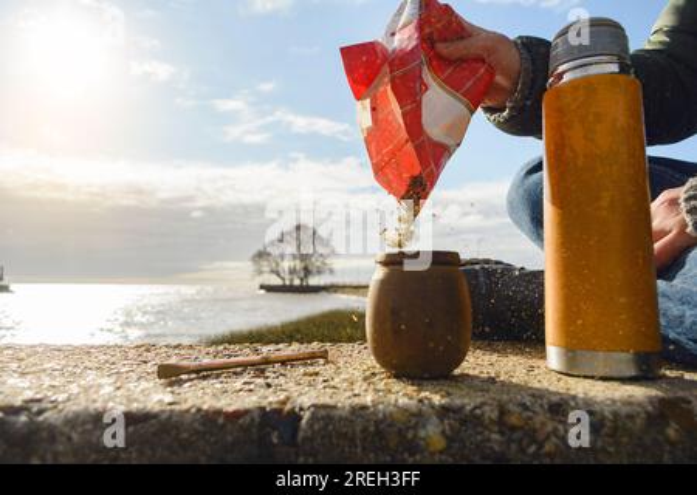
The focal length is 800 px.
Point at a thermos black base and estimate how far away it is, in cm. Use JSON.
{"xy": [604, 364], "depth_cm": 62.1}
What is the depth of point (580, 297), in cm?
62.2
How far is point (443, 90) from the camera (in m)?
0.686
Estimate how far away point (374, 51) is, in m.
0.692
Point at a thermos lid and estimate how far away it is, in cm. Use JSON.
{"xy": [589, 42], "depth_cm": 63.8}
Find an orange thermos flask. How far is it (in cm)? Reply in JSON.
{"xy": [597, 211], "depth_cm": 62.3}
